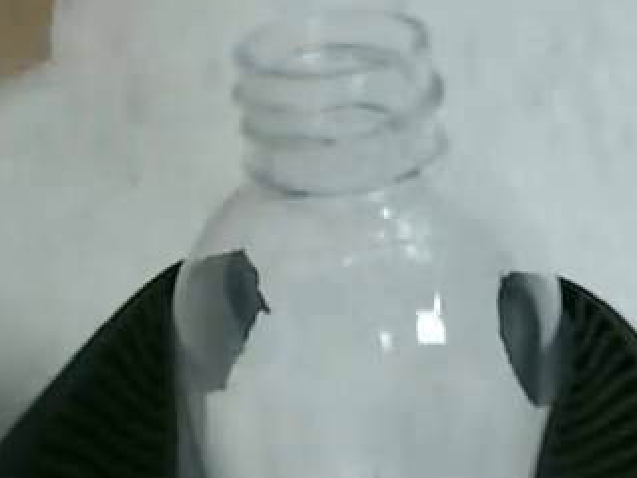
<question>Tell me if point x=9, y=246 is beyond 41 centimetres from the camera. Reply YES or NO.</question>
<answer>NO</answer>
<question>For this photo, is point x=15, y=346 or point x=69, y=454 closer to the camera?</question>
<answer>Point x=69, y=454</answer>
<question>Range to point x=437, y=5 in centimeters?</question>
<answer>24 centimetres</answer>
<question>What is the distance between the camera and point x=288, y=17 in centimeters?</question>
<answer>24 centimetres</answer>
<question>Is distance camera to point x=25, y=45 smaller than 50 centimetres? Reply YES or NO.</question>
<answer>YES</answer>
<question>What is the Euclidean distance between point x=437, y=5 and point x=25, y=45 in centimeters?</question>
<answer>10 centimetres</answer>
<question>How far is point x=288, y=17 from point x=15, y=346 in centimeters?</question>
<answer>12 centimetres</answer>
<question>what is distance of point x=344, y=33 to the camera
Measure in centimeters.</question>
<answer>24 centimetres</answer>
